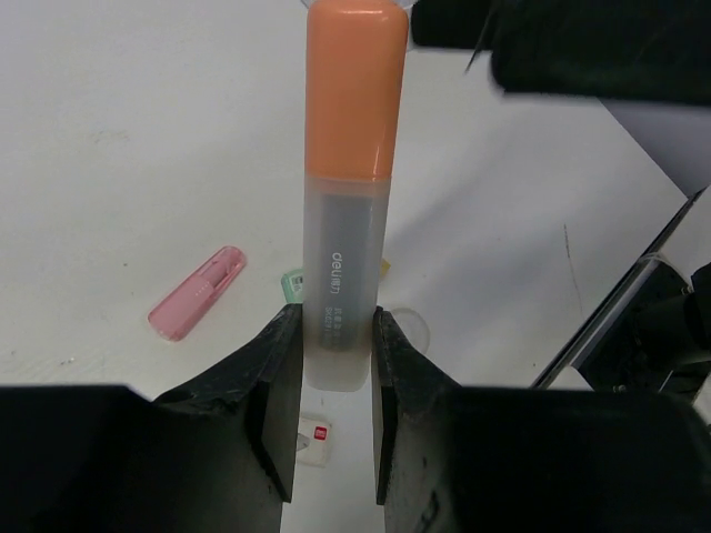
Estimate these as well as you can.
Guess how far the point at (x=206, y=31) is from the lens. Round it.
around 42 cm
Measure how far the point at (x=448, y=22) and the point at (x=564, y=213) are from each other. Round it.
around 40 cm
Does the gap between the lens and the point at (x=263, y=460) exceed 4 cm? True or false?
true
Check which of the point at (x=364, y=144) and the point at (x=564, y=213) is farther from the camera.
the point at (x=564, y=213)
Is the point at (x=448, y=22) further back in the scene than the point at (x=59, y=180)? True or false?
false
